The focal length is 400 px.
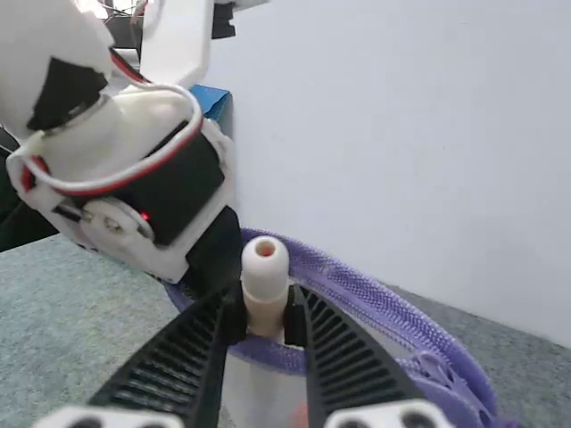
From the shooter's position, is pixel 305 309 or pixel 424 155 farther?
pixel 424 155

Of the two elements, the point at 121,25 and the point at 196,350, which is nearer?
the point at 196,350

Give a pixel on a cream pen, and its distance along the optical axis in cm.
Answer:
(265, 272), 10.5 cm

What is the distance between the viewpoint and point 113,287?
0.476 meters

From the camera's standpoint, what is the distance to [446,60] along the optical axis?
411 millimetres

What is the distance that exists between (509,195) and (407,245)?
12.8cm

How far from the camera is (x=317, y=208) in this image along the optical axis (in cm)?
55.6

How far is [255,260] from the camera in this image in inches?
4.06

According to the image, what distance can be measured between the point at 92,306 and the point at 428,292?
0.385 metres

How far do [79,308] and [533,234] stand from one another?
0.481 m

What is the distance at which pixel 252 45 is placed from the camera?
0.544 meters

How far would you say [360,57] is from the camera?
1.514 feet

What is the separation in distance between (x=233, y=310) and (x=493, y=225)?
0.388m

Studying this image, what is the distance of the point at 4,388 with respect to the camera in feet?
1.107

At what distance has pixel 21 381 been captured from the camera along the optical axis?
34.6cm

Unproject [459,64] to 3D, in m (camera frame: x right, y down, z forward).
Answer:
(0.166, -0.151, 0.405)

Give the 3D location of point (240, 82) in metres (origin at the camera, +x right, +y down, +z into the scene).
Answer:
(-0.076, -0.188, 0.573)

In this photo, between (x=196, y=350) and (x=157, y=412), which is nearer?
(x=157, y=412)
